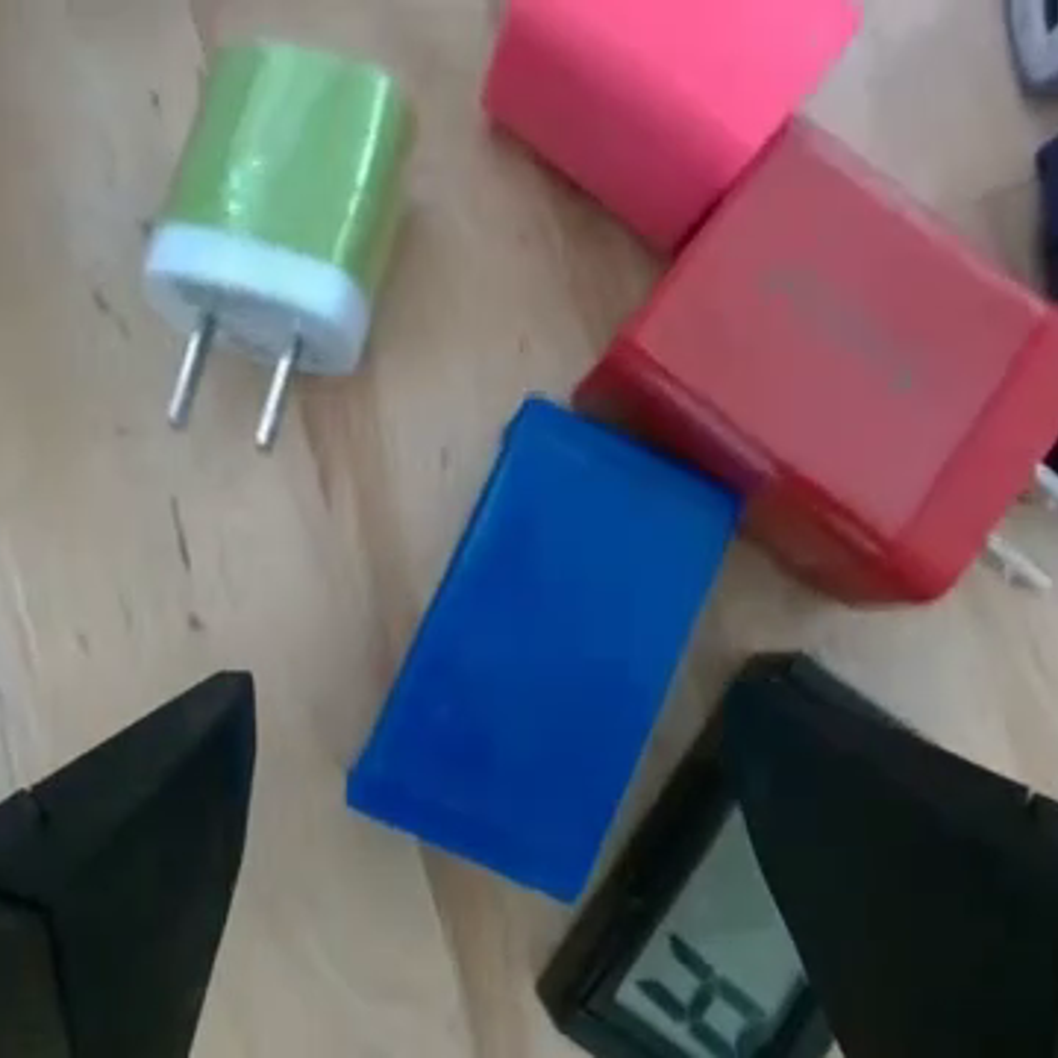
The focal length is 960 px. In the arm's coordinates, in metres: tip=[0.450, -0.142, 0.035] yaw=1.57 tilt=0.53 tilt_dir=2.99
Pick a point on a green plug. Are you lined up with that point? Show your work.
Green plug: at (286, 201)
Spot straight below the gripper: (464, 704)
Error right in the picture ≈ -0.025 m
Error up in the picture ≈ 0.063 m
Picture right, in the arm's axes = (cos(yaw), sin(yaw)) = (cos(1.57), sin(1.57)) = (0.001, 1.000)
Picture up, in the arm's axes = (-sin(yaw), cos(yaw)) = (-1.000, 0.001)
Move = error right × picture right + error up × picture up = -0.025 × (0.001, 1.000) + 0.063 × (-1.000, 0.001) = (-0.063, -0.025) m
Target = tip + move = (0.450, -0.142) + (-0.063, -0.025) = (0.387, -0.167) m
Distance to move = √((-0.063)² + (-0.025)²) = 0.068 m
Lined up (within 0.02 m)? 0.068 ≥ 0.02, so no
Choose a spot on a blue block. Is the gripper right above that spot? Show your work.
Blue block: at (539, 648)
Spot straight below the gripper: (464, 704)
Error right in the picture ≈ 0.010 m
Error up in the picture ≈ 0.008 m
Picture right, in the arm's axes = (cos(yaw), sin(yaw)) = (cos(1.57), sin(1.57)) = (0.001, 1.000)
Picture up, in the arm's axes = (-sin(yaw), cos(yaw)) = (-1.000, 0.001)
Move = error right × picture right + error up × picture up = 0.010 × (0.001, 1.000) + 0.008 × (-1.000, 0.001) = (-0.008, 0.010) m
Target = tip + move = (0.450, -0.142) + (-0.008, 0.010) = (0.442, -0.132) m
Distance to move = √((-0.008)² + 0.010²) = 0.013 m
Lined up (within 0.02 m)? 0.013 < 0.02, so yes
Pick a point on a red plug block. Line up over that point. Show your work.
Red plug block: at (850, 351)
Spot straight below the gripper: (464, 704)
Error right in the picture ≈ 0.050 m
Error up in the picture ≈ 0.046 m
Picture right, in the arm's axes = (cos(yaw), sin(yaw)) = (cos(1.57), sin(1.57)) = (0.001, 1.000)
Picture up, in the arm's axes = (-sin(yaw), cos(yaw)) = (-1.000, 0.001)
Move = error right × picture right + error up × picture up = 0.050 × (0.001, 1.000) + 0.046 × (-1.000, 0.001) = (-0.046, 0.050) m
Target = tip + move = (0.450, -0.142) + (-0.046, 0.050) = (0.404, -0.092) m
Distance to move = √((-0.046)² + 0.050²) = 0.068 m
Lined up before moving (within 0.02 m)? 0.068 ≥ 0.02, so no
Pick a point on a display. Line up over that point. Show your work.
Display: at (689, 985)
Spot straight below the gripper: (464, 704)
Error right in the picture ≈ 0.030 m
Error up in the picture ≈ -0.038 m
Picture right, in the arm's axes = (cos(yaw), sin(yaw)) = (cos(1.57), sin(1.57)) = (0.001, 1.000)
Picture up, in the arm's axes = (-sin(yaw), cos(yaw)) = (-1.000, 0.001)
Move = error right × picture right + error up × picture up = 0.030 × (0.001, 1.000) + (-0.038) × (-1.000, 0.001) = (0.038, 0.030) m
Target = tip + move = (0.450, -0.142) + (0.038, 0.030) = (0.488, -0.112) m
Distance to move = √(0.038² + 0.030²) = 0.048 m
Lined up before moving (within 0.02 m)? 0.048 ≥ 0.02, so no
